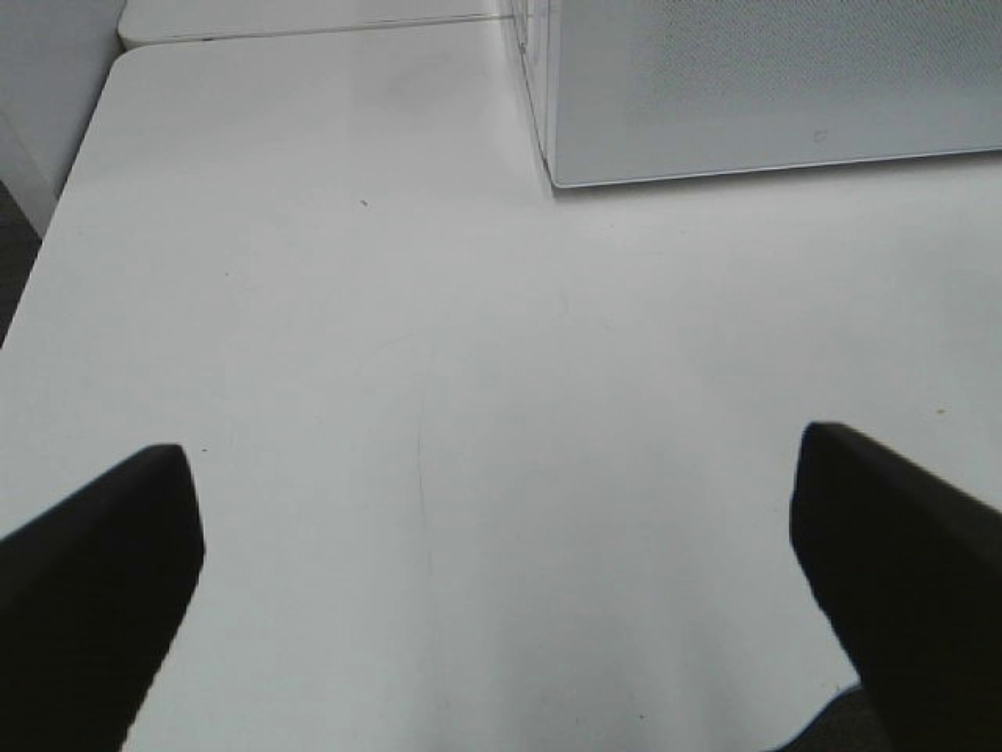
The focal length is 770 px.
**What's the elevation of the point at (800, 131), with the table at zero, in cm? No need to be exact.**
4

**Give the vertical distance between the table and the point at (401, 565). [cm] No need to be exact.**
0

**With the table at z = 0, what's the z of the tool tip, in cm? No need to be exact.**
24

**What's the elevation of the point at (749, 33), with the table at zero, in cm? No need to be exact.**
11

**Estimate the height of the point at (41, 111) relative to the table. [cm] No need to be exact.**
4

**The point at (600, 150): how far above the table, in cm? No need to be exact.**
4

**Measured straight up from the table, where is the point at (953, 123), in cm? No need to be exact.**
4

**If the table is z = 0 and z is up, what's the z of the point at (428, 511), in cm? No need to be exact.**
0

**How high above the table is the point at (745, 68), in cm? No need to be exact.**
9

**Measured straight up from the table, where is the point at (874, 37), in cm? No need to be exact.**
10

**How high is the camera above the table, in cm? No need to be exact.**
35

